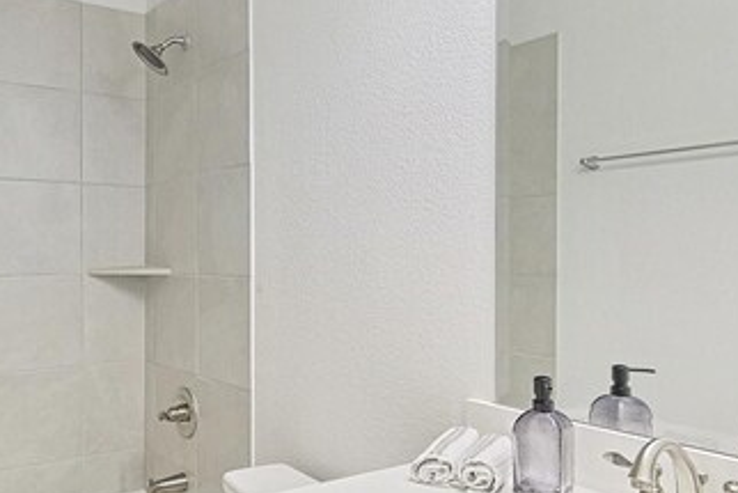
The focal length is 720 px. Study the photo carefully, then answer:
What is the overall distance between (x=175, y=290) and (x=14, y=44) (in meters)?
0.93

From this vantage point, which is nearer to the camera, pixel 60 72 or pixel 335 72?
pixel 335 72

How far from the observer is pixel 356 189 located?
1.55 metres

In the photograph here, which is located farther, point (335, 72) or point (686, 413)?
point (335, 72)

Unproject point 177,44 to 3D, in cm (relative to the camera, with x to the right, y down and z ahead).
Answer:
(-60, -63, 218)

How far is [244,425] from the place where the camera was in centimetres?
191

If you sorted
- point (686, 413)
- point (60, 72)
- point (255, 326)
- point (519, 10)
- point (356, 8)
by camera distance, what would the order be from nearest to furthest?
point (686, 413), point (519, 10), point (356, 8), point (255, 326), point (60, 72)

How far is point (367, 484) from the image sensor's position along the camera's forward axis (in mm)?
1124

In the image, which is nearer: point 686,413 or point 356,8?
point 686,413

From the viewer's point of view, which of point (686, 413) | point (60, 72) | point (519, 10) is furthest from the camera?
point (60, 72)

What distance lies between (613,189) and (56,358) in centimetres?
180

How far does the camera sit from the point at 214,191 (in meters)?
2.03

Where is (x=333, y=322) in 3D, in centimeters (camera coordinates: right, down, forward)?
(-9, 17, 162)

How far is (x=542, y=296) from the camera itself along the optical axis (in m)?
1.24

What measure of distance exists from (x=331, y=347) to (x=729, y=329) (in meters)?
0.83

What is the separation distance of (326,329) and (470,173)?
53 cm

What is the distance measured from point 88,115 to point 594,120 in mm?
1712

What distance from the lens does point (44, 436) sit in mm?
2188

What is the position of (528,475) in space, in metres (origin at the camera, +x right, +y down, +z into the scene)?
(0.23, 0.34, 1.09)

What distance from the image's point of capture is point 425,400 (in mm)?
1396

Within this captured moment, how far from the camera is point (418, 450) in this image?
4.62 ft

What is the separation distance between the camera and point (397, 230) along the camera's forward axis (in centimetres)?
145

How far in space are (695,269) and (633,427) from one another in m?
0.25
